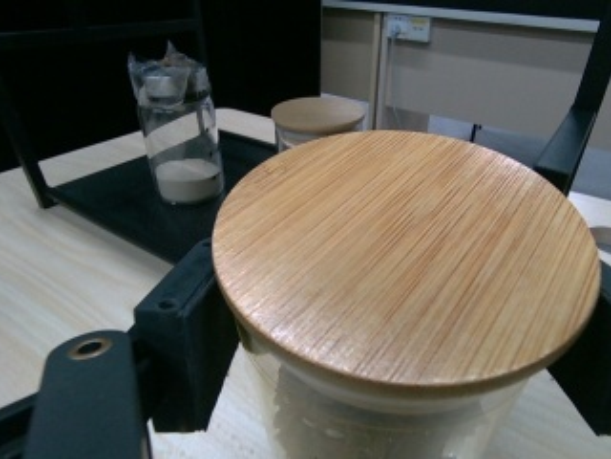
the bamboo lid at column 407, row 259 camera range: 5.8 centimeters.
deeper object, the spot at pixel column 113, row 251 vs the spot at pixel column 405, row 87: The spot at pixel column 405, row 87.
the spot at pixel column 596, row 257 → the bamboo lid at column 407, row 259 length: 2.8 centimeters.
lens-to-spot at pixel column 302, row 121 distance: 28.2 centimeters.
